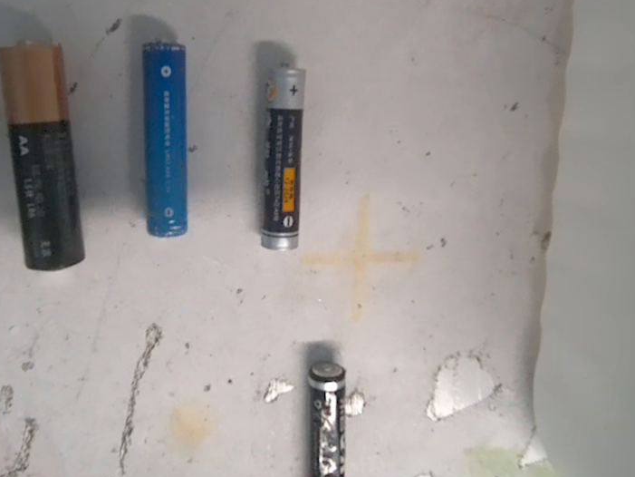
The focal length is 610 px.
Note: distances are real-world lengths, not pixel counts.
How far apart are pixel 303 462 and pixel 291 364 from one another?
2.9 cm

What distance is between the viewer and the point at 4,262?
0.487 feet

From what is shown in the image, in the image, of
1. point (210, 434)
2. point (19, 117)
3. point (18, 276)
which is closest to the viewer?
point (19, 117)

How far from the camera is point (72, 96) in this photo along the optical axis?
141mm

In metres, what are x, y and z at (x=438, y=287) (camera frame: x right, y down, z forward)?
(0.033, 0.013, 0.176)

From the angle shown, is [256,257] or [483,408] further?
[483,408]

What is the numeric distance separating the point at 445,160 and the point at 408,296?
0.037m

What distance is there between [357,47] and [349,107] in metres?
0.014

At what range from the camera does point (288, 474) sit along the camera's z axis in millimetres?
181

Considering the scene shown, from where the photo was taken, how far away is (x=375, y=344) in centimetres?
17.6

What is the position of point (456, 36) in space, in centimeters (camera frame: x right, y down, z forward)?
(3.5, -4.9, 15.8)

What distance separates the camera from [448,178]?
16.8 cm

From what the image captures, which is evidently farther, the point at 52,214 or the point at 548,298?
the point at 548,298

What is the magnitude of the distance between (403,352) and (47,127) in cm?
11.1

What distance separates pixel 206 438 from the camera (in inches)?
6.80

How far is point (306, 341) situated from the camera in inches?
6.76

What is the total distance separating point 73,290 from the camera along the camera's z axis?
0.154 metres

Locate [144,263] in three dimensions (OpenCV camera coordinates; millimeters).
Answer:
(-45, 6, 156)

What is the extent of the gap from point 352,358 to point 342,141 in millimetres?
58

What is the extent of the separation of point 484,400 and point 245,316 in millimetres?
76

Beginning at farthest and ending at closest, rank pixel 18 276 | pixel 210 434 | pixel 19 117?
pixel 210 434 → pixel 18 276 → pixel 19 117

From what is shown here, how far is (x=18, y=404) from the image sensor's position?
159mm

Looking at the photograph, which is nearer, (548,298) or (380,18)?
(380,18)
